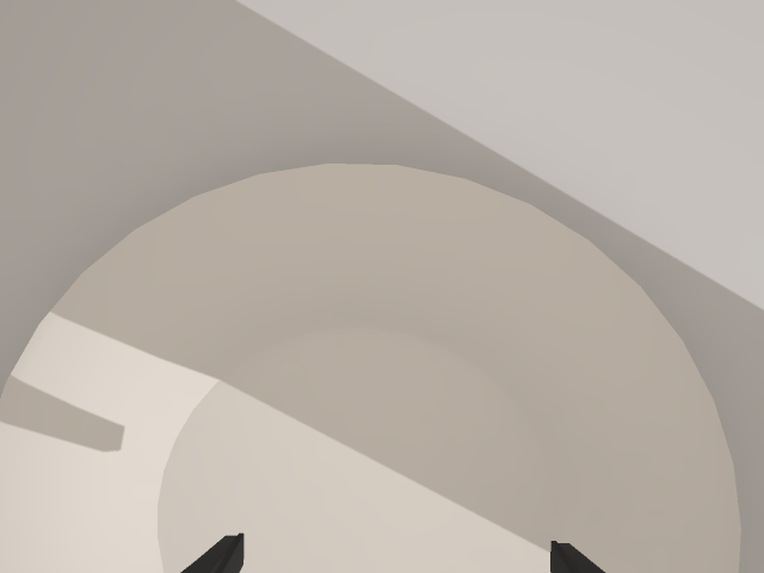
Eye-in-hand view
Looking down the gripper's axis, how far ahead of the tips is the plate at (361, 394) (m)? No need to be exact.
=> 0.02 meters
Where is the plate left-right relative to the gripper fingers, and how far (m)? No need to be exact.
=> Left by 0.01 meters
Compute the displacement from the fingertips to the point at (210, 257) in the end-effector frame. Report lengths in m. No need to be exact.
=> Left by 0.04 meters; up by 0.07 meters; forward by 0.01 meters
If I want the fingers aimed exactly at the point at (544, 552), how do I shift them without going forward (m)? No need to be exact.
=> Right by 0.04 meters; down by 0.01 meters
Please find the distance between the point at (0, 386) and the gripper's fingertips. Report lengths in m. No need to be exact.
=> 0.11 meters
